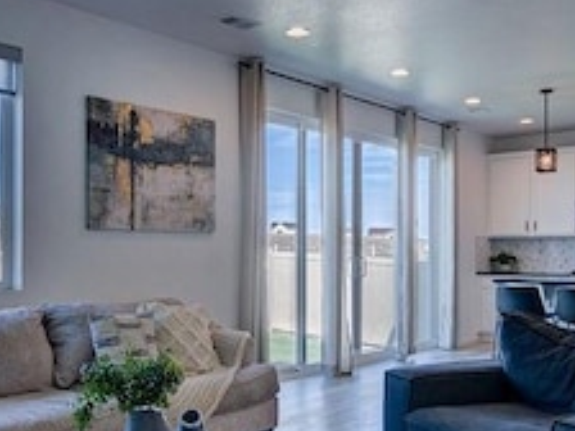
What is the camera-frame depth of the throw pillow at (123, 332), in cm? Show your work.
Edges: (90, 337), (155, 332)
Actual size parallel to the image plane ≈ 36.1 cm
Apparent size = √((155 - 90)² + (337 - 332)²) = 65 px
Focal length ≈ 730 px
Depth = focal length × actual size / apparent size = 730 × 36.1 / 65 = 405.4 cm
